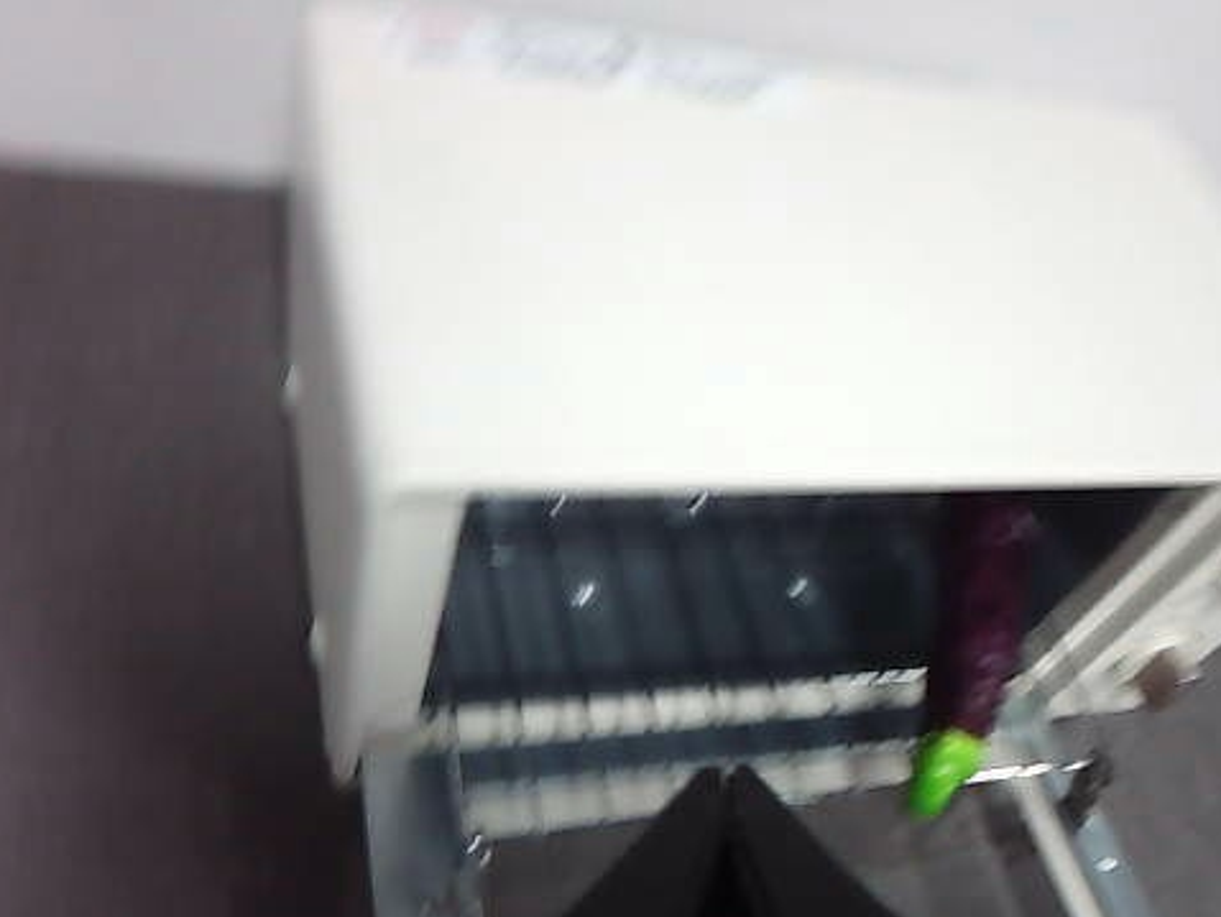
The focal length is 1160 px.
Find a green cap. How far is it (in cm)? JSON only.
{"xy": [946, 754], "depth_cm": 39.6}
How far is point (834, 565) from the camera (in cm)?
52.3
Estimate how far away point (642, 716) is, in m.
0.440
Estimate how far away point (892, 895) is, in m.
0.475
